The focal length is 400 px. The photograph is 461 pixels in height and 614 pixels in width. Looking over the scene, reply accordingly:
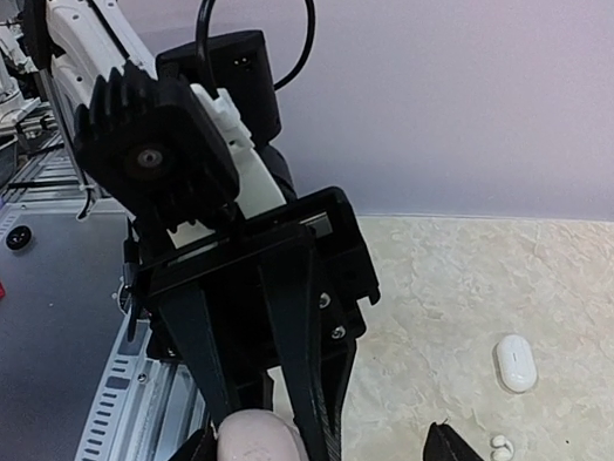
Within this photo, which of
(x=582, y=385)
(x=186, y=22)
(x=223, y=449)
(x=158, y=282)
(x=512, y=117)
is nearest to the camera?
(x=223, y=449)

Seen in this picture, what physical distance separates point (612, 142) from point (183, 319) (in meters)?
0.685

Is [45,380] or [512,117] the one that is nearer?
[45,380]

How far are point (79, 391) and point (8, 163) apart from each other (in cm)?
161.1

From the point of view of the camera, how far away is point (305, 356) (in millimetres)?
121

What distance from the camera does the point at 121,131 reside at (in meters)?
0.094

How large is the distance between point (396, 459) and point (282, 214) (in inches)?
11.04

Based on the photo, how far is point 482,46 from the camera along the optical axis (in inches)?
17.87

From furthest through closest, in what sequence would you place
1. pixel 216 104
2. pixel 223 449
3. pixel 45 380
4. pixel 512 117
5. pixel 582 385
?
pixel 512 117
pixel 45 380
pixel 582 385
pixel 216 104
pixel 223 449

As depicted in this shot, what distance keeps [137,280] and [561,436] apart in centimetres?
40.8

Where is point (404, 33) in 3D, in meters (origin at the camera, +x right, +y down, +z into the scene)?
(0.123, -0.251, 0.457)

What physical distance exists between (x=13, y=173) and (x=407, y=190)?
162.5 centimetres

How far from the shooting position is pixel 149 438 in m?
0.338

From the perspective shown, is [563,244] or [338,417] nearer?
[338,417]

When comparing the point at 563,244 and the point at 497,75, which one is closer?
the point at 497,75

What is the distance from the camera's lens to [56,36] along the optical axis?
292mm

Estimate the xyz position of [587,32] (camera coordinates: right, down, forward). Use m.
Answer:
(0.383, -0.277, 0.409)

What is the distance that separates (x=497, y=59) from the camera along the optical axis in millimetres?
462

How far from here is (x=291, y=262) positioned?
0.139m

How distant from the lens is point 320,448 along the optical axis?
106 mm

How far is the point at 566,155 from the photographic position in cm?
54.2

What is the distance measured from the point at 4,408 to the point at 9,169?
1495mm

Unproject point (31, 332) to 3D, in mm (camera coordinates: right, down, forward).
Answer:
(-365, 131, 429)
